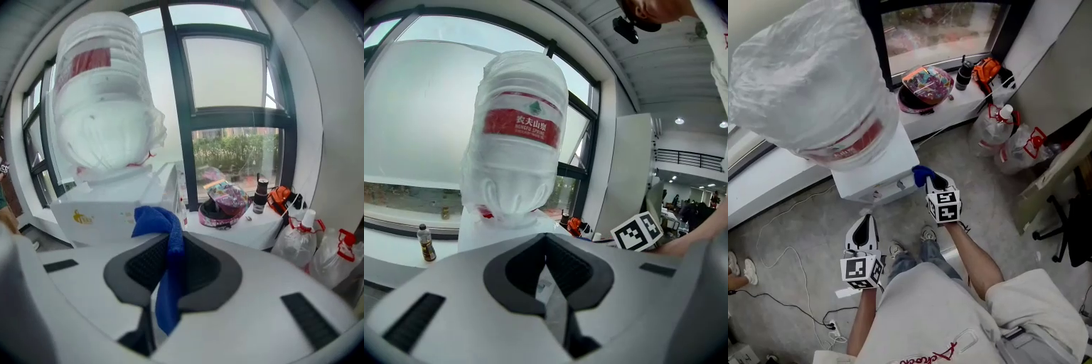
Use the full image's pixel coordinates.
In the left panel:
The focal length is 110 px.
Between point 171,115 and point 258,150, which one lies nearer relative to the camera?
point 171,115

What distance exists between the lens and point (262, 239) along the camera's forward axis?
1.903 ft

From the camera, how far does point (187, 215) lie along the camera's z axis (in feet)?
2.643

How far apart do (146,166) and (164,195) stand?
0.424ft

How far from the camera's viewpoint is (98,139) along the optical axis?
0.500 ft

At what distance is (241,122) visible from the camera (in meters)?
0.662

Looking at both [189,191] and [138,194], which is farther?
[189,191]

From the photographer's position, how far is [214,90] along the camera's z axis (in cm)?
63.9

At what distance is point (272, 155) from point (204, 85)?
92.2 centimetres

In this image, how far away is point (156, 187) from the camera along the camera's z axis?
16.9 centimetres

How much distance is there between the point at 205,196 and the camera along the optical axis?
932 mm

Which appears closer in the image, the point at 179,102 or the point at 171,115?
the point at 179,102

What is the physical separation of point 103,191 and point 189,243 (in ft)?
0.548

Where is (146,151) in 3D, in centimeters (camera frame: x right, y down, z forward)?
(-8.3, -7.2, 23.7)

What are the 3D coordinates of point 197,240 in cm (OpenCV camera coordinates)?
(1.3, 5.0, 8.6)

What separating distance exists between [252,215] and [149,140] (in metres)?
0.808

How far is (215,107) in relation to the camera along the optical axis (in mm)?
628
